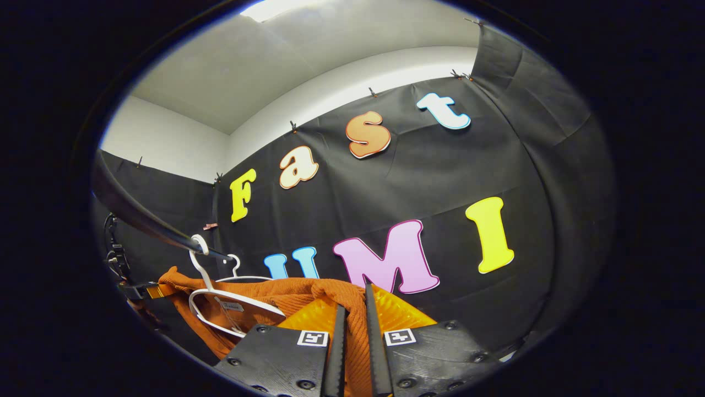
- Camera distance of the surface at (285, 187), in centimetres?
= 80.8
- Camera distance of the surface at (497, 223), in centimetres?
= 44.5
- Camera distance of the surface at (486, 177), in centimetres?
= 50.4
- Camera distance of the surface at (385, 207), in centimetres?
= 62.7
